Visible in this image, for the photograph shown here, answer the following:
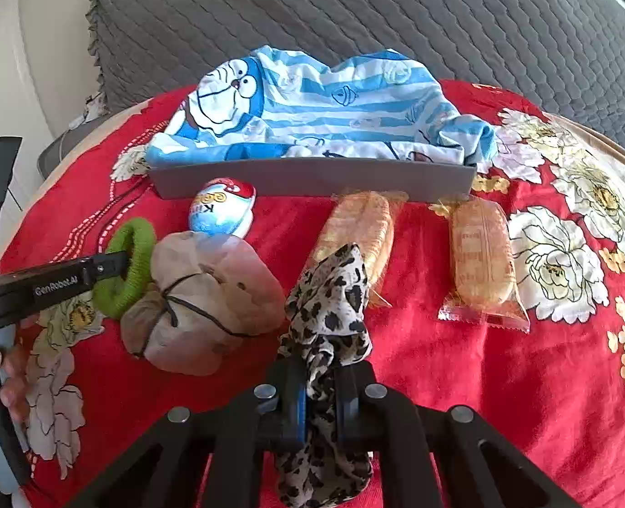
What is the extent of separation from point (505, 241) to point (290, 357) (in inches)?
5.54

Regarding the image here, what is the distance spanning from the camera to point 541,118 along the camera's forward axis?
302 millimetres

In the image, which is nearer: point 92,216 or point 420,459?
point 420,459

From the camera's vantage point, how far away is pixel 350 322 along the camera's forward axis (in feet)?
0.288

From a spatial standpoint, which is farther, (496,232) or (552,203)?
(552,203)

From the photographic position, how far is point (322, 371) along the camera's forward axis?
85 millimetres

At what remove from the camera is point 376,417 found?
0.066 metres

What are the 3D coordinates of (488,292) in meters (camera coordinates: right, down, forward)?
(0.095, 0.020, 0.129)

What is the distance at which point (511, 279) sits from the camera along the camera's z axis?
12.6 centimetres

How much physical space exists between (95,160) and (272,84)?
0.291 meters

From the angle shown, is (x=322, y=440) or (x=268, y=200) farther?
(x=268, y=200)

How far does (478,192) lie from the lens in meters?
0.203

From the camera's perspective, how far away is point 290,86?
33.8 cm

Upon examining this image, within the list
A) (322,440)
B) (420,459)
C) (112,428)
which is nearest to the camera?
(420,459)

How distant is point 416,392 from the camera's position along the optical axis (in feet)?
0.384

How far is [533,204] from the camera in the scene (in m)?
0.182

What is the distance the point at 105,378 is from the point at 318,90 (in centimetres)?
39.4

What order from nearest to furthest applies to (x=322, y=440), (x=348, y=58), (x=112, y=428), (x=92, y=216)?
(x=322, y=440) → (x=112, y=428) → (x=92, y=216) → (x=348, y=58)

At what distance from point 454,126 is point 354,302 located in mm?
164

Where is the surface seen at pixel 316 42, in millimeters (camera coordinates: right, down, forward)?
(4, -470, 490)

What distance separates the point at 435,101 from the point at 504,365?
0.255m

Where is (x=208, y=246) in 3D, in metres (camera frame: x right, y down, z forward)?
(-0.060, -0.004, 0.154)

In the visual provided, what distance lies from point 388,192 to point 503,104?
0.347 metres
